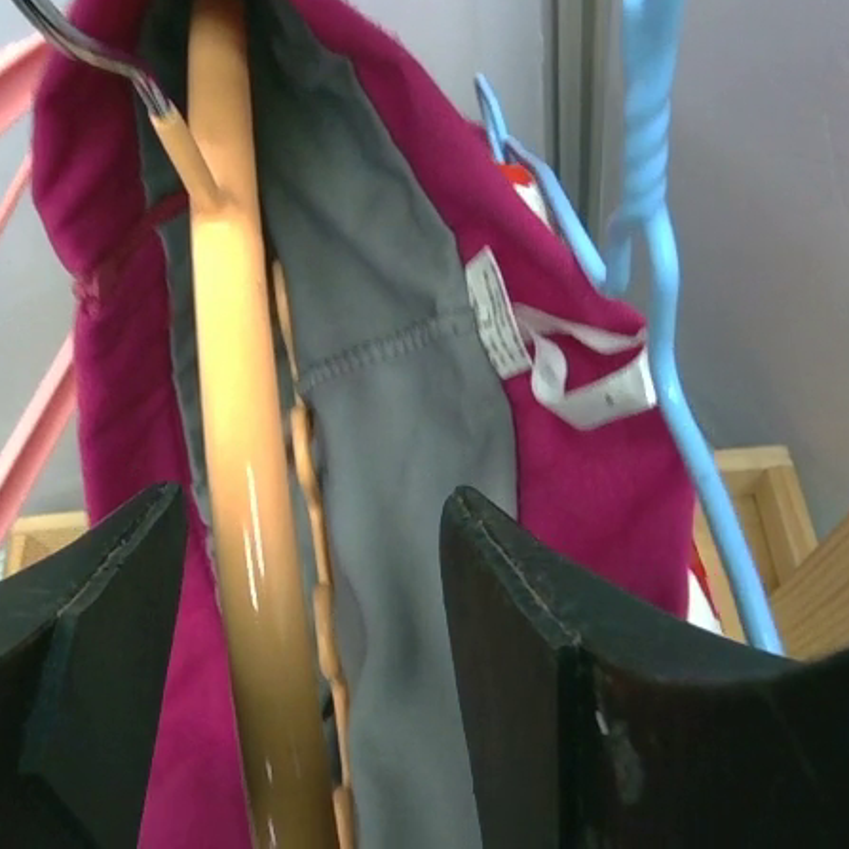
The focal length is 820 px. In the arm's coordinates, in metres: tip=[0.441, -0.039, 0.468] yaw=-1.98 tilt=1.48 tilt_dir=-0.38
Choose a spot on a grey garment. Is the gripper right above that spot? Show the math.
Grey garment: at (397, 378)
Going straight down, the gripper lands at: (307, 503)
Error right in the image ≈ 0.018 m
Error up in the image ≈ 0.022 m
Image right, in the arm's axes = (cos(yaw), sin(yaw)) = (cos(-1.98), sin(-1.98)) = (-0.398, -0.917)
Image up, in the arm's axes = (-sin(yaw), cos(yaw)) = (0.917, -0.398)
Move = error right × image right + error up × image up = 0.018 × (-0.398, -0.917) + 0.022 × (0.917, -0.398) = (0.013, -0.025) m
New position = tip + move = (0.441, -0.039) + (0.013, -0.025) = (0.454, -0.064) m
Distance to move = √(0.013² + (-0.025)²) = 0.028 m
Lined up (within 0.02 m)? 0.028 ≥ 0.02, so no
